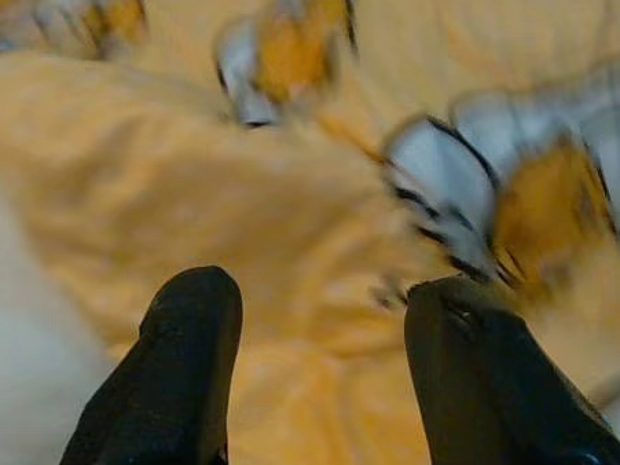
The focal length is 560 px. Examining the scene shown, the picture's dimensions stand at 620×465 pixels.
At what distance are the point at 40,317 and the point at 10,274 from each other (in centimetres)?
4.5

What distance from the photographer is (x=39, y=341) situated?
34.6 cm

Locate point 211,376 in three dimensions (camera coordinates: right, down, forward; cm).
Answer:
(-1.2, 1.8, 6.9)

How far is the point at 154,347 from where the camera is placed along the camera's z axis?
0.234ft

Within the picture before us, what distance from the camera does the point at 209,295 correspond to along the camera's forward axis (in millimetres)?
86

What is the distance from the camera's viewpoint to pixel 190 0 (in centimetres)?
51.4

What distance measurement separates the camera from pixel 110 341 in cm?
34.8

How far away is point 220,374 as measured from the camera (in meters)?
0.073

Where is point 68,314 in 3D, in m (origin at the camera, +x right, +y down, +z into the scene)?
(-0.158, 0.054, 0.355)

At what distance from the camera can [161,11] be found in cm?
51.2

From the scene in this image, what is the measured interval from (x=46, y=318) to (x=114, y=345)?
0.167 feet

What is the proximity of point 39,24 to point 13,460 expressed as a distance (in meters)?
0.441

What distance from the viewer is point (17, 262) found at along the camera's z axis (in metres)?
0.380

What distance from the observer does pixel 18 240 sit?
0.391 meters

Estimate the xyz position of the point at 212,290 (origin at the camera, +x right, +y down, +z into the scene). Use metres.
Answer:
(-0.015, 0.009, 0.087)

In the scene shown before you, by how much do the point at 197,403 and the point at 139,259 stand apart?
0.300 m
